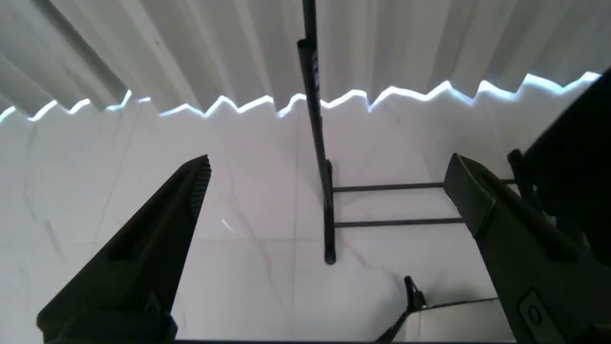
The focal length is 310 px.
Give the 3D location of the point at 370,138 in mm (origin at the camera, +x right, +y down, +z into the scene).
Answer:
(293, -148, 1296)

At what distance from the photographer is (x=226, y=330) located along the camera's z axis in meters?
0.98

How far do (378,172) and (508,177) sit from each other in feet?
1.55

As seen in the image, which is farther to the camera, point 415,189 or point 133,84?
point 133,84

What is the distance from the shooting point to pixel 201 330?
3.230ft

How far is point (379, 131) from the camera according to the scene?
130.8 cm

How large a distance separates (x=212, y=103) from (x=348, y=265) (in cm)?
95.5

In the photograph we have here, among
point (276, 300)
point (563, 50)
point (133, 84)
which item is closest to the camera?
point (276, 300)

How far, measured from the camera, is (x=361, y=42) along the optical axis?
1230mm

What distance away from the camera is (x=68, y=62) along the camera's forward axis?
4.199 feet

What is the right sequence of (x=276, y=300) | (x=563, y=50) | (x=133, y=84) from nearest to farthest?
(x=276, y=300) < (x=563, y=50) < (x=133, y=84)

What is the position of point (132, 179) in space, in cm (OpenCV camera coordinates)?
(-70.2, 2.4, 129.2)

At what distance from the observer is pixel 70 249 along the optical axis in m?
1.16

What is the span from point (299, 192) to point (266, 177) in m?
0.15

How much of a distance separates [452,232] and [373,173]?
348 mm

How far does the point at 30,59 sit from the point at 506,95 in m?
2.04

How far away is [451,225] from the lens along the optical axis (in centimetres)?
108.2

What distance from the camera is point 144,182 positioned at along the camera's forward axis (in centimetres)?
127.9

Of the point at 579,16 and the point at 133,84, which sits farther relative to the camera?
the point at 133,84

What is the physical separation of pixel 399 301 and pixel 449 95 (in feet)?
3.00

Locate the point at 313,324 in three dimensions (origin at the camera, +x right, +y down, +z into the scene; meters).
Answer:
(0.041, 0.475, 0.975)

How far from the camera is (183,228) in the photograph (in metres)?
0.19

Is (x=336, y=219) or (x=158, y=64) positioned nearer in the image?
(x=336, y=219)
